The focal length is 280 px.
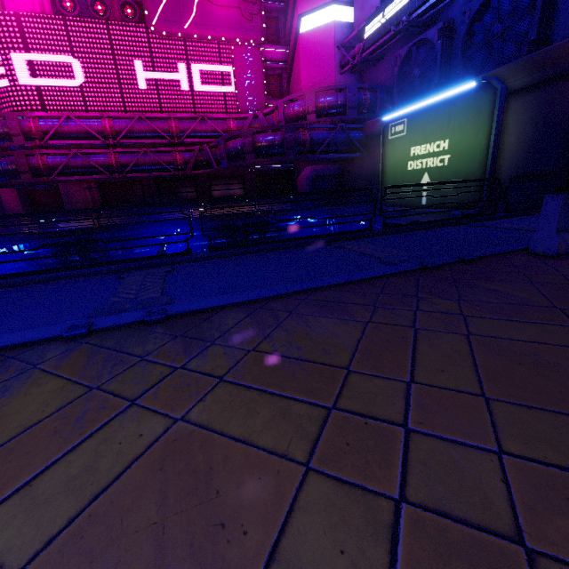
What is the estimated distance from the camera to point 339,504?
1274 millimetres

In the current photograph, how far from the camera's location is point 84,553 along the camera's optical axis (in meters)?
1.16

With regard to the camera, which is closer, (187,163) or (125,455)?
(125,455)

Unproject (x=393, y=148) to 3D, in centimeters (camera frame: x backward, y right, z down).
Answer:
(-1819, 696, -867)

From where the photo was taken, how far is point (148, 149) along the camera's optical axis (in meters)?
23.9

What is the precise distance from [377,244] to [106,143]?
25.8m

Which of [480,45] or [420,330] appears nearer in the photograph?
[420,330]

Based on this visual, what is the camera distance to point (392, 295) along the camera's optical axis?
3.62 meters

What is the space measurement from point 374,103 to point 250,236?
44.6 ft

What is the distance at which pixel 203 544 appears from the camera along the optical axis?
3.82 ft

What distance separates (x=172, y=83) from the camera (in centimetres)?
2466

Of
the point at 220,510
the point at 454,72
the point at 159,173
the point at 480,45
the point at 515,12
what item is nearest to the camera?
the point at 220,510

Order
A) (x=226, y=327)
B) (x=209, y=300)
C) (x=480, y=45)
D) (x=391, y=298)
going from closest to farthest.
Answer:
(x=226, y=327)
(x=391, y=298)
(x=209, y=300)
(x=480, y=45)

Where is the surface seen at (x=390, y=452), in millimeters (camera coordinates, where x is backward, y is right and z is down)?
(-1501, 561, 889)

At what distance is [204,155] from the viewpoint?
2486 cm

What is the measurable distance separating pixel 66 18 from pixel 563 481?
33971 millimetres

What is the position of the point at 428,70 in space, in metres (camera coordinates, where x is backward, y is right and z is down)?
(-18.41, 9.35, -13.83)

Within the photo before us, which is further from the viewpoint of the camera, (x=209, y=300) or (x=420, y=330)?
(x=209, y=300)

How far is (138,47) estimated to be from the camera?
23250 mm

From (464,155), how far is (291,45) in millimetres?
22433

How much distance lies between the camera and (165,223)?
20719 mm

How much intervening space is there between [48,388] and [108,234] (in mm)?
16902

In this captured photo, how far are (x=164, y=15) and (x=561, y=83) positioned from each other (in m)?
27.8
